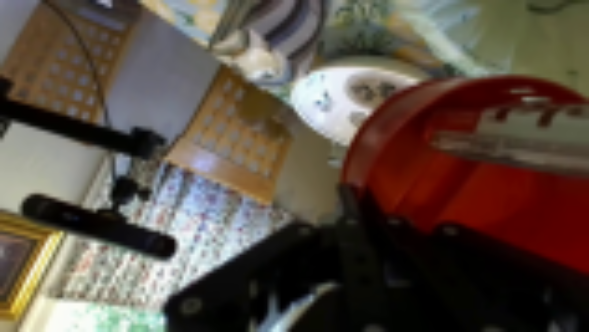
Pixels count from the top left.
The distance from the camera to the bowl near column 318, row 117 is 752 mm.
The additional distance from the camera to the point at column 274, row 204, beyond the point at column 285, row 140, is 381 mm.
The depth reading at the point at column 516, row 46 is 260 mm.
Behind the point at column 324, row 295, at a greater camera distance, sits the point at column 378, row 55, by 496 mm.
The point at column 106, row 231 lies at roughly 370 mm from the camera.
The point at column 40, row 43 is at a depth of 1220 mm.
